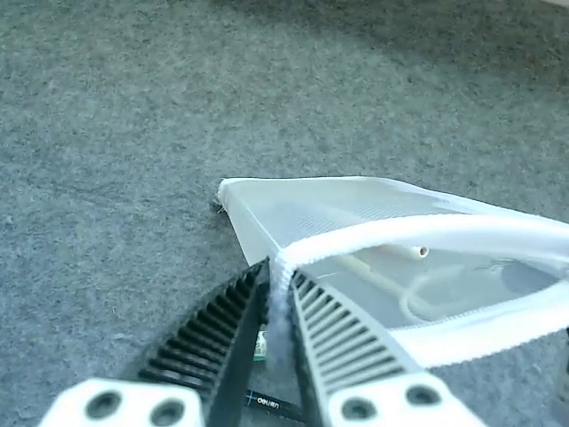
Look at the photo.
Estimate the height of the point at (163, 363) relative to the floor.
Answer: Its height is 21.0cm.
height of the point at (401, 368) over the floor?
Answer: It's 21.7cm up.
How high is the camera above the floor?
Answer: It's 30.4cm up.
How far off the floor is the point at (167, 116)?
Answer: Its height is 0.0cm.
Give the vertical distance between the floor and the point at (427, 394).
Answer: Its height is 22.4cm.
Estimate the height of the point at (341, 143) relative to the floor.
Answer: It's 0.0cm up.
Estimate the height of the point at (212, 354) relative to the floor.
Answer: It's 20.5cm up.
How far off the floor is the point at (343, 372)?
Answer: It's 21.5cm up.
